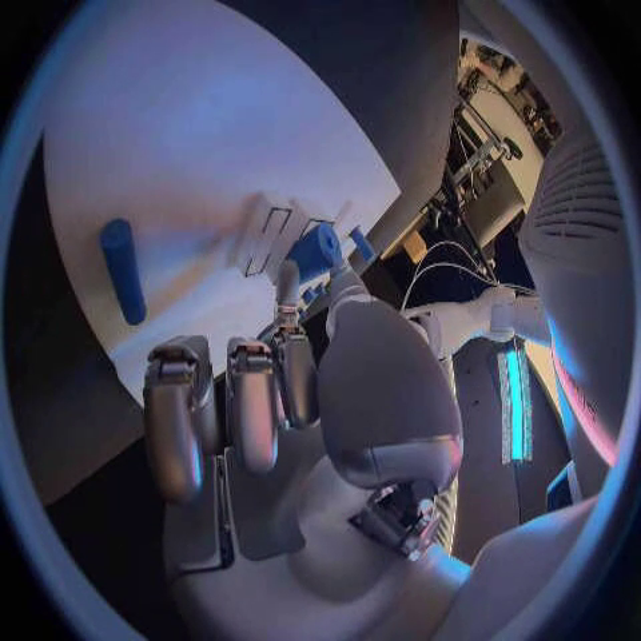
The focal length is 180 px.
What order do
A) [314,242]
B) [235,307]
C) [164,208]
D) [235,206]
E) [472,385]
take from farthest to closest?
[472,385] > [235,307] > [314,242] > [235,206] > [164,208]

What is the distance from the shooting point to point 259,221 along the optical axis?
0.111 metres

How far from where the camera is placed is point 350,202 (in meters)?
0.191

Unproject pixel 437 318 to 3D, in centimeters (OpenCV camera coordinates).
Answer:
(27.6, -0.3, 36.2)

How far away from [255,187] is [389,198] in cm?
25.7

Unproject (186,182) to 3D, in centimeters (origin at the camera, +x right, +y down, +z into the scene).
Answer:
(-6.2, -5.2, 6.2)

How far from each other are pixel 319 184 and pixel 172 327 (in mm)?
160

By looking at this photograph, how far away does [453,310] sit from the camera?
36.4cm

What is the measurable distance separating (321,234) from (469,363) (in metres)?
2.903

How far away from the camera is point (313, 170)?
0.118 metres

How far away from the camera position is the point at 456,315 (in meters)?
0.360

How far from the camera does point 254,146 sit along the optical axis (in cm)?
7.4

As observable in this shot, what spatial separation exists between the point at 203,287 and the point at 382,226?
37.5 cm

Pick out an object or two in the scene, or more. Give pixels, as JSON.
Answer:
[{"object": "blue cylinder", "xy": [123, 271]}]

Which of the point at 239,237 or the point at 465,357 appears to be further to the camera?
the point at 465,357

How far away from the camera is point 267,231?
4.62 inches

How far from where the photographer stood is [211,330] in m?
0.187

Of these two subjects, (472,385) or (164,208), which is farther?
(472,385)
